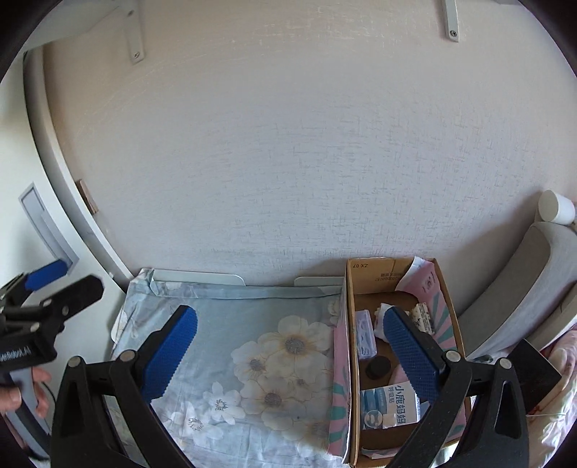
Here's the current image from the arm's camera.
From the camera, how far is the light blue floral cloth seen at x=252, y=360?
~13.7 inches
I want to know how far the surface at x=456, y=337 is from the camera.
~9.1 inches
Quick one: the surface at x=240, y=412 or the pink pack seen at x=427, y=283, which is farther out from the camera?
the pink pack seen at x=427, y=283
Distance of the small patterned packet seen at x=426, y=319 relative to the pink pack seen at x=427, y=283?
~2.9 inches
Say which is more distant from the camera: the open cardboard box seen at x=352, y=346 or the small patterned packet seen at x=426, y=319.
the small patterned packet
